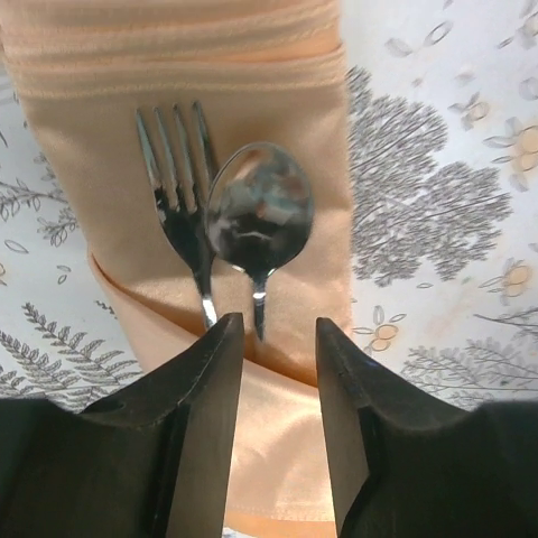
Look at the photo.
Where's the fork at [182, 218] relative to the claw, left or right? -> I'd say left.
Estimate the distance from the fingertips to the napkin at [261, 62]. Report lengths in centimeters. A rough figure will do. -> About 8 cm straight-line.
